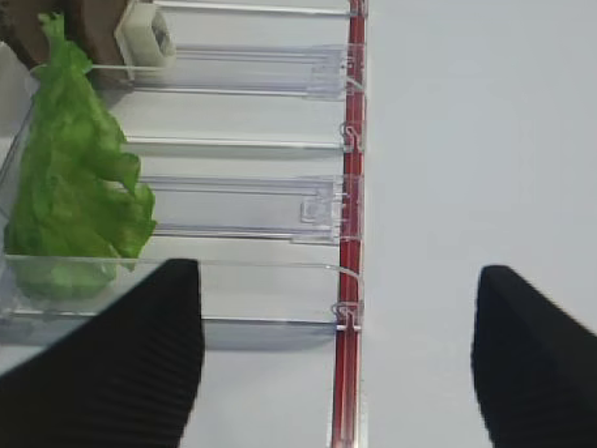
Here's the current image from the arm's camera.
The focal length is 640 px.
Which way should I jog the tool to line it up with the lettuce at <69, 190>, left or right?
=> From what I can see, left.
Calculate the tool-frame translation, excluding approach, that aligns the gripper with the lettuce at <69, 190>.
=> It's 11.8 cm to the left and 4.4 cm down in the gripper's frame.
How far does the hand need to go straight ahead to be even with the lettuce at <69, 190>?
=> Estimated 14.8 cm.
